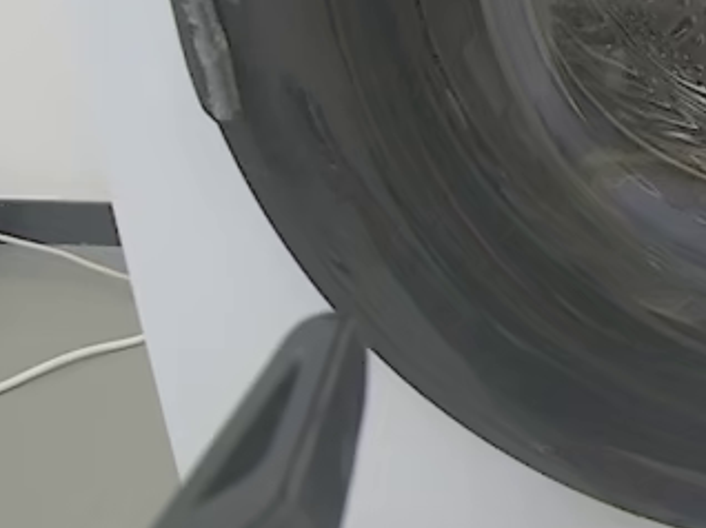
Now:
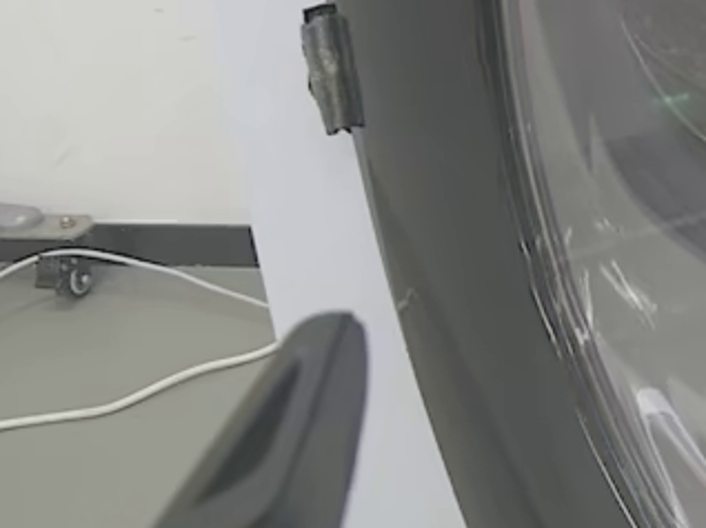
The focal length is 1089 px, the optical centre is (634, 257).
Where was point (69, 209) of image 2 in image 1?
out of view
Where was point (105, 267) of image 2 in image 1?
out of view
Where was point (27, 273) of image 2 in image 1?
out of view
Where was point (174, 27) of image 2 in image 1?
out of view
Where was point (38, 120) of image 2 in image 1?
out of view
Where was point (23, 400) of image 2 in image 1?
out of view
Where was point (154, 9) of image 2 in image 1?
out of view
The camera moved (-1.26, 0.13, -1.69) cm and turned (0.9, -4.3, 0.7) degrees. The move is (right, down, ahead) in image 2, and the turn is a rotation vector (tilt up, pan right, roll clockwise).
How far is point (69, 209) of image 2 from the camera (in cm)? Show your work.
Same point in image 1: out of view, so can't triangulate
Depth by eye: about 118.6 cm
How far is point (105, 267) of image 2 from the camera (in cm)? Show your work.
Same point in image 1: out of view, so can't triangulate
Depth by eye: about 121.0 cm
